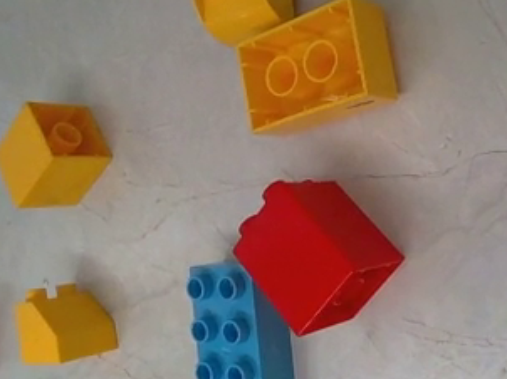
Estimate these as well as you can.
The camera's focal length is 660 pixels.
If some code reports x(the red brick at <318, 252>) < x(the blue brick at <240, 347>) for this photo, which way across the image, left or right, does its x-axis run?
Left
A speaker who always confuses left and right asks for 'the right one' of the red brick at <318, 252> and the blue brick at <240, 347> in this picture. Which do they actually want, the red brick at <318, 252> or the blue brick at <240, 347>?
The blue brick
